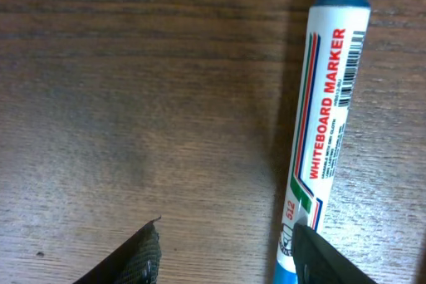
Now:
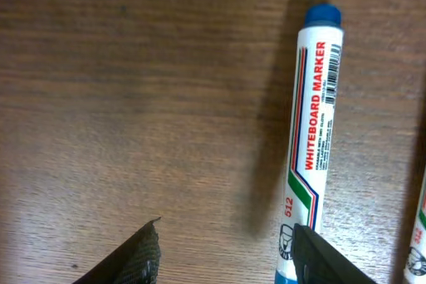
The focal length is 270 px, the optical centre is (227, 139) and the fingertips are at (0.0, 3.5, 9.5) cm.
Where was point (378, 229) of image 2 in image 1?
[409, 205]
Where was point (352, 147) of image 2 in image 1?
[384, 99]
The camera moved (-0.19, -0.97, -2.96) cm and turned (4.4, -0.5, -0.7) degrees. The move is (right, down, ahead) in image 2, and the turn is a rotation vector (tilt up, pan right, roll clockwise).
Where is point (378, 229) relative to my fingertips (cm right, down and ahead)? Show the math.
In image 1: (409, 205)
Lens distortion: small
Corrected for the turn = (409, 205) rotated by (-4.4, 0.5, 0.7) degrees = (416, 230)
Parallax in x = 416 − 378 = 38 px
Pixels from centre = 416 − 227 = 189 px
Depth = (focal length × move right − pixels from centre × move ahead) ÷ parallax = (270 × (-0.19) − 189 × (-2.96)) ÷ 38 = (-51.3 − (-559.44)) ÷ 38 = 508.14 ÷ 38 = 13.4 cm
Right of the camera = (x − centre x) × depth ÷ focal length = (378 − 227) × 13.4 ÷ 270 = 7.5 cm
Down from the camera = (y − centre y) × depth ÷ focal length = (229 − 139) × 13.4 ÷ 270 = 4.5 cm
Offset = (right, down, depth) − fingertips = (7.5, 4.5, 13.4) − (0.0, 3.5, 9.5) = (7.5, 1.0, 3.9) cm
Would the fingertips close on that exact spot? no
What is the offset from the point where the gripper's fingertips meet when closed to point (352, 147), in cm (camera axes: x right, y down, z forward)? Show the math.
In image 1: (384, 99)
Lens distortion: small
Corrected for the turn = (384, 99) rotated by (-4.4, 0.5, 0.7) degrees = (386, 122)
Parallax in x = 386 − 352 = 34 px
Pixels from centre = 386 − 227 = 159 px
Depth = (focal length × move right − pixels from centre × move ahead) ÷ parallax = (270 × (-0.19) − 159 × (-2.96)) ÷ 34 = (-51.3 − (-470.64)) ÷ 34 = 419.34 ÷ 34 = 12.3 cm
Right of the camera = (x − centre x) × depth ÷ focal length = (352 − 227) × 12.3 ÷ 270 = 5.7 cm
Down from the camera = (y − centre y) × depth ÷ focal length = (147 − 139) × 12.3 ÷ 270 = 0.4 cm
Offset = (right, down, depth) − fingertips = (5.7, 0.4, 12.3) − (0.0, 3.5, 9.5) = (5.7, -3.1, 2.8) cm
Would the fingertips close on that exact spot? no
